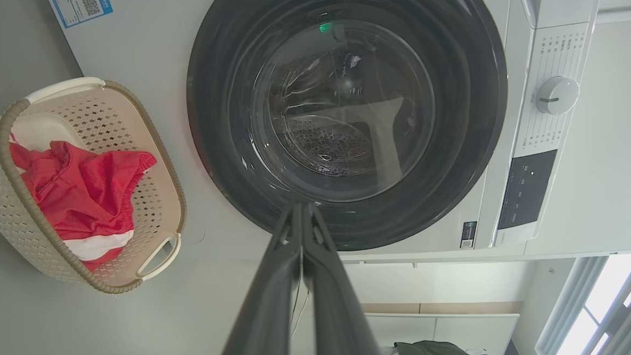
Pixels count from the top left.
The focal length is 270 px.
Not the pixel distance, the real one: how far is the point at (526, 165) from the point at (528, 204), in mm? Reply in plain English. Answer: Looks like 70 mm.
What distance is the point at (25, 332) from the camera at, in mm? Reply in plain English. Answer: It's roughly 340 mm from the lens.
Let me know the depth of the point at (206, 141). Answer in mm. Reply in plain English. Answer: I'd say 413 mm.
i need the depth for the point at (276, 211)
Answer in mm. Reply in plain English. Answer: The point at (276, 211) sits about 453 mm away.
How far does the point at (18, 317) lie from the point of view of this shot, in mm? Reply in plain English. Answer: Maybe 333 mm.
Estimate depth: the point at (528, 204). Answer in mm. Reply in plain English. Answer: That's 423 mm.
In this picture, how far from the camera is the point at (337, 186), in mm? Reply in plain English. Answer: I'd say 472 mm.
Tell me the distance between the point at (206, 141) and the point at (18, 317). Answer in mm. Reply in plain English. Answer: approx 347 mm
